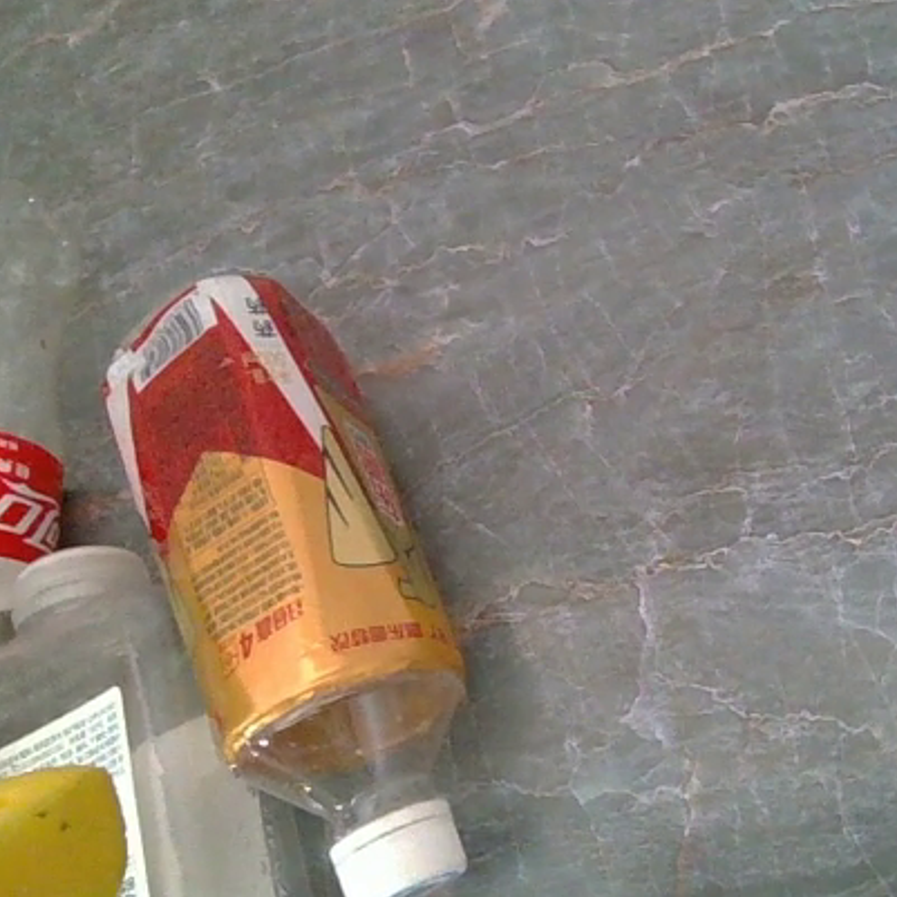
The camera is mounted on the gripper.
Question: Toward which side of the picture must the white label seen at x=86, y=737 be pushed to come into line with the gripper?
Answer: right

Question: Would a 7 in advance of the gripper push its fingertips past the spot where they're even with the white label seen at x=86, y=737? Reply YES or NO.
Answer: YES

